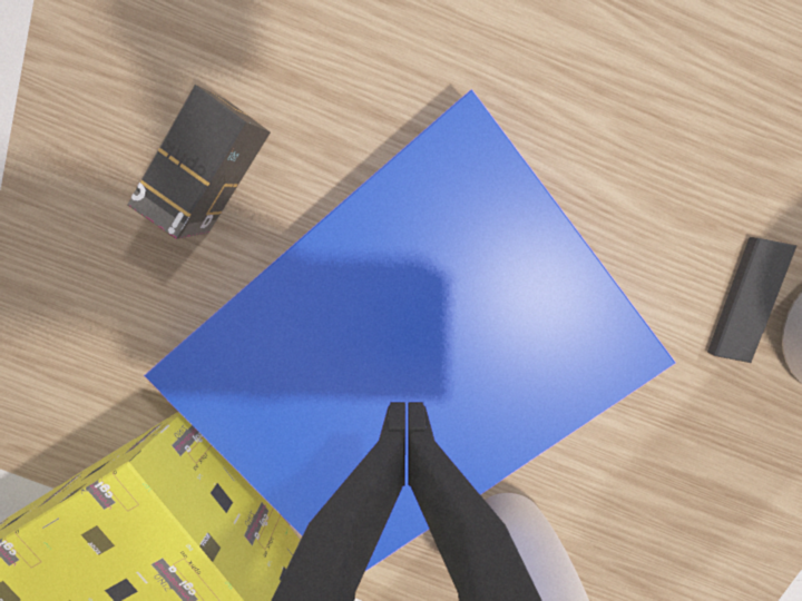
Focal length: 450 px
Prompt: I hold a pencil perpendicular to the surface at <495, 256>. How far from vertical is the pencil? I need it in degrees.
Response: 0

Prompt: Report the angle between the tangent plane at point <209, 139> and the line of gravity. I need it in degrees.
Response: 90

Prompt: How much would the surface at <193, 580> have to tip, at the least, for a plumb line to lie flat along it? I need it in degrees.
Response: 90

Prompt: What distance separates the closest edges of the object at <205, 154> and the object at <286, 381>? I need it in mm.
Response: 30

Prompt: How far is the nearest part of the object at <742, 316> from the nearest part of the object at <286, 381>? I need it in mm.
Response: 25

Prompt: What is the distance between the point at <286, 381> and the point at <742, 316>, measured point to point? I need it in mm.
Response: 200

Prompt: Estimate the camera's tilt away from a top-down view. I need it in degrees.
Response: 13

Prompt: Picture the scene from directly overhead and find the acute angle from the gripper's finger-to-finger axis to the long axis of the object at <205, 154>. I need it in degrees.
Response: 54

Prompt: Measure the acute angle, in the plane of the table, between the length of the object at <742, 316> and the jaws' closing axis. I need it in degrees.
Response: 79

